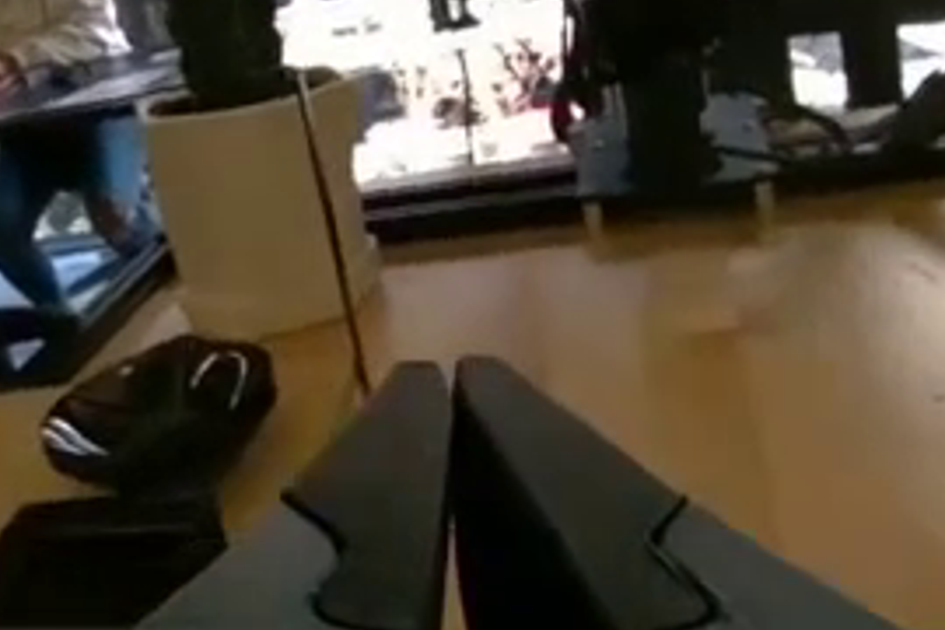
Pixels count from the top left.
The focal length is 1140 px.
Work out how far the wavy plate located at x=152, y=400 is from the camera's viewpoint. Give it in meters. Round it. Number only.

0.44

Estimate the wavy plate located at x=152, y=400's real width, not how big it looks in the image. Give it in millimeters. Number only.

90

